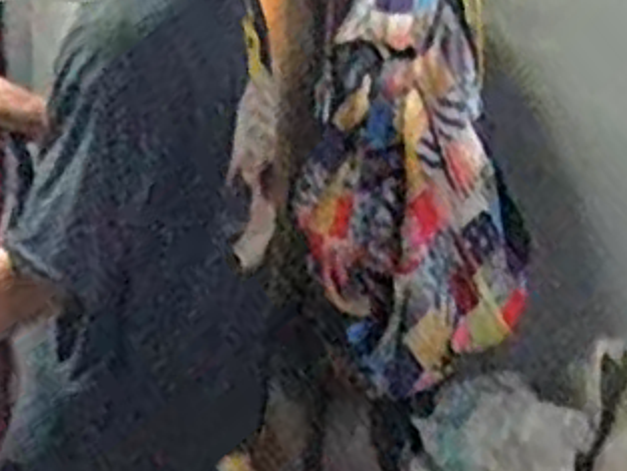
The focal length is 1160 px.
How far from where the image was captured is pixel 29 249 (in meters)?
1.256

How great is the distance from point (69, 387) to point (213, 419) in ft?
0.710

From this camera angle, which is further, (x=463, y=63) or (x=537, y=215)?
(x=537, y=215)

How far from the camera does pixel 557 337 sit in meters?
1.730

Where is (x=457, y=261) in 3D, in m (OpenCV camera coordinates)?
(0.183, 0.033, 1.462)

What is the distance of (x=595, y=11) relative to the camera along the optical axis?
4.961 feet

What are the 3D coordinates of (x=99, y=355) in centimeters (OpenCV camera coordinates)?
(-25.3, 14.2, 140.8)

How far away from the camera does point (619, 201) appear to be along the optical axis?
1648 mm

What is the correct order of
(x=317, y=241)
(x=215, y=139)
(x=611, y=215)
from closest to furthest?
(x=215, y=139) < (x=317, y=241) < (x=611, y=215)

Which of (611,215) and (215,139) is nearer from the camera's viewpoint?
(215,139)

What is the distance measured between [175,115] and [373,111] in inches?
12.01

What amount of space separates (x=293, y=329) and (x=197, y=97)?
369 mm

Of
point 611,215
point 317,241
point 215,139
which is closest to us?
point 215,139

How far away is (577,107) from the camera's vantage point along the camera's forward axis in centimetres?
159.5

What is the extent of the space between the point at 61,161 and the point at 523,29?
0.678 metres

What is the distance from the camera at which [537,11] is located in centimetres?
154.9

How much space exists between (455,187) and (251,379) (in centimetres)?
37.0

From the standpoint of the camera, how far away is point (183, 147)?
4.266 feet

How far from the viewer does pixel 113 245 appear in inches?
50.84

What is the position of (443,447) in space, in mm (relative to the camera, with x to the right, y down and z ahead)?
(171, 278, 1525)

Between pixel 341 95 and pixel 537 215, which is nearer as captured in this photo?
pixel 341 95

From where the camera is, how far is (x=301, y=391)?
1554 millimetres

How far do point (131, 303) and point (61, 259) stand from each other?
0.404 ft
